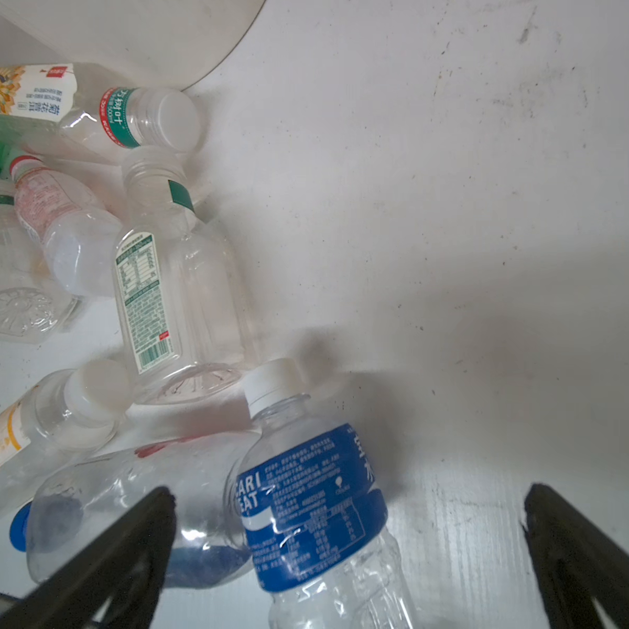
Measured only along the gripper's pointing direction, how far away from the fingertips is the blue-label bottle near (314, 490), in meters? Tell me briefly.

About 0.038 m, forward only.

Is the gripper's aim off the blue-label bottle near (314, 490) by no more than 0.03 m? Reply YES or NO.

NO

